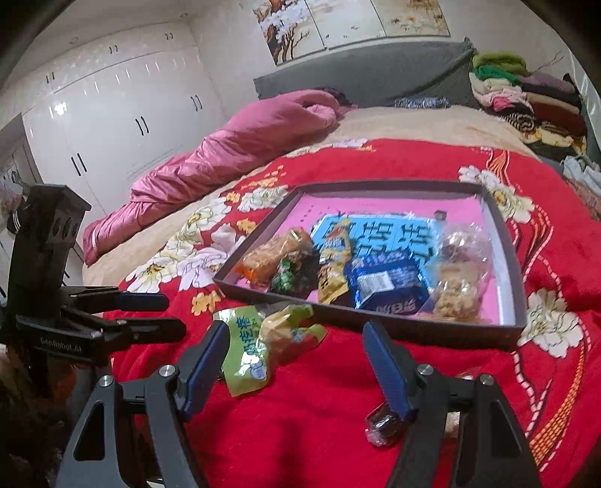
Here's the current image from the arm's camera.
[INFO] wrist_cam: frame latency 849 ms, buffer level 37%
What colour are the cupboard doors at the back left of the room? The cupboard doors are white.
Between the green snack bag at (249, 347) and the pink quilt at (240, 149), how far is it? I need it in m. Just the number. 0.738
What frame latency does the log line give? The log line gives a frame latency of 849 ms.
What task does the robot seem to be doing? It seems to be moving small wrapped snacks between the bed and a shallow box.
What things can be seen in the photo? There are wrapped snacks, a shallow box, a bed with a floral cover, a pink quilt, a stack of folded clothes, cupboards, wall pictures and robot arm parts.
